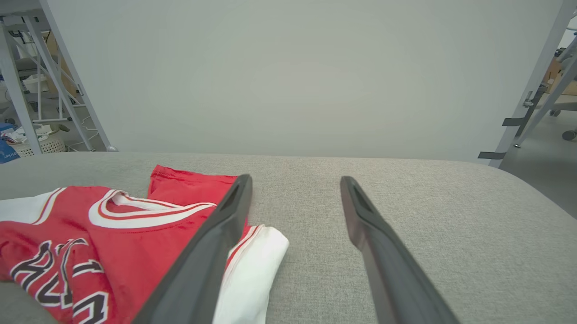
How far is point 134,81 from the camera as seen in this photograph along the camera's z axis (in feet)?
2.010

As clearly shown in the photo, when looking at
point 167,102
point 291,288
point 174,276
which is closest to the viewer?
point 174,276

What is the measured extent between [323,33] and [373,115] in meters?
0.219

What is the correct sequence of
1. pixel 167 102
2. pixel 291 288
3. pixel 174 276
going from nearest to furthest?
pixel 174 276 → pixel 291 288 → pixel 167 102

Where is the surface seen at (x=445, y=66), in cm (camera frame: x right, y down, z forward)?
(33.1, -19.8, 45.6)

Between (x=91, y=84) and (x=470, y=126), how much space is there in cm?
103.7

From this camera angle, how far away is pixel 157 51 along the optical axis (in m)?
0.558

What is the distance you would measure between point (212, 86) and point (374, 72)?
1.307 feet

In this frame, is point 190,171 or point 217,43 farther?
point 217,43

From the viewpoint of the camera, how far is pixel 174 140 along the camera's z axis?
691 mm

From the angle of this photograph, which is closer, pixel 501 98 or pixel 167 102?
pixel 501 98

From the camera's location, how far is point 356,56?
0.481m

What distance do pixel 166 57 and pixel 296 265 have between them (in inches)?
23.57

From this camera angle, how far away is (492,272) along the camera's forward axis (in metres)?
0.201

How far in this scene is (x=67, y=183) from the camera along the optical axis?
13.56 inches

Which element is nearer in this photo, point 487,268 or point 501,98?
point 487,268

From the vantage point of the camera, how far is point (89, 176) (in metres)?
0.363

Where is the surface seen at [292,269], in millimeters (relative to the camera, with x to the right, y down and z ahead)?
(5, 104, 210)

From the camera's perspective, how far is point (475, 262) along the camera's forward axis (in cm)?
21.2

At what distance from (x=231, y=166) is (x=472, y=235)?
0.344 meters

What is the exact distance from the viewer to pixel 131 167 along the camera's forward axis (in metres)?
0.387

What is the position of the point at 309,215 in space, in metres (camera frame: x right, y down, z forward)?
(0.026, 0.067, 0.271)

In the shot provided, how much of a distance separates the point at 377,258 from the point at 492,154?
65.7 centimetres
